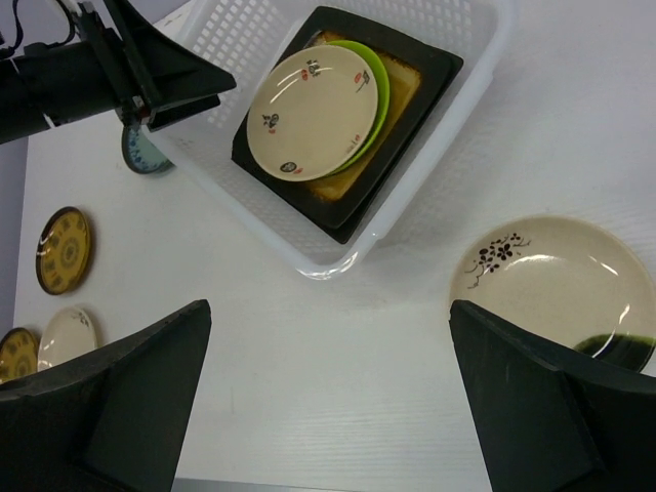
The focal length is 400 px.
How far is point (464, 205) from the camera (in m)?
0.375
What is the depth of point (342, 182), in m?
0.396
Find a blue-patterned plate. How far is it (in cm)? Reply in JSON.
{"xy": [141, 156], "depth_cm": 62.2}
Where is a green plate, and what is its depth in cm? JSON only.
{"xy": [359, 48], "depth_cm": 40.5}
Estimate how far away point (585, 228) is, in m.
0.315
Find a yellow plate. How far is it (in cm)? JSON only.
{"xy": [65, 241], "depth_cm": 68.6}
